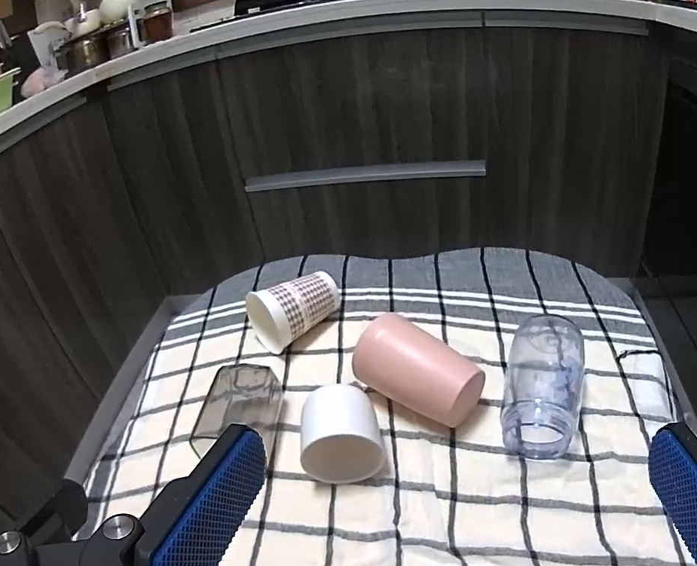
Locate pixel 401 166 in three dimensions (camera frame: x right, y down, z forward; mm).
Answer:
(118, -268, 1049)

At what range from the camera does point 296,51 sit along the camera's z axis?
928 millimetres

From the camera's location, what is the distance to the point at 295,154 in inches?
42.46

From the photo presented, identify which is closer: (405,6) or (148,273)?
(405,6)

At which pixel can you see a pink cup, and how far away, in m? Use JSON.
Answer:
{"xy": [418, 368], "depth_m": 0.390}

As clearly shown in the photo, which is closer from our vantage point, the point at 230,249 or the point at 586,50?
the point at 586,50

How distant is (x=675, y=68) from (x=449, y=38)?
1.573 feet

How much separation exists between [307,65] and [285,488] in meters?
0.863

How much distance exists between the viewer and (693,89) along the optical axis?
2.111 feet

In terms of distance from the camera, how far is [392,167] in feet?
3.459

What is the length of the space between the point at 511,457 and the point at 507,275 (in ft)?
0.890

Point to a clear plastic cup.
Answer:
(542,387)

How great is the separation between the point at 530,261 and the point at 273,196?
0.743 meters

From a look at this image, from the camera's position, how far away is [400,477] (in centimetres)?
36.9

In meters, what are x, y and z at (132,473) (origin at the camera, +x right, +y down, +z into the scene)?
(-0.232, 0.187, 0.414)

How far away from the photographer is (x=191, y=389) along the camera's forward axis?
50.2 centimetres

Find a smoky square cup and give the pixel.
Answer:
(239,408)

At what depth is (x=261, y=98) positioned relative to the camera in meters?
1.008

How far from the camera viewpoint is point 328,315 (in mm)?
552

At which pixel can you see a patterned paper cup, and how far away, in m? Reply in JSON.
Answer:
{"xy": [294, 307], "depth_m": 0.504}

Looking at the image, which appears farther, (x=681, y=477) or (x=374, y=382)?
(x=374, y=382)

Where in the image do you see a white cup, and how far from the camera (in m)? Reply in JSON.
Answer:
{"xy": [340, 432], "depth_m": 0.339}
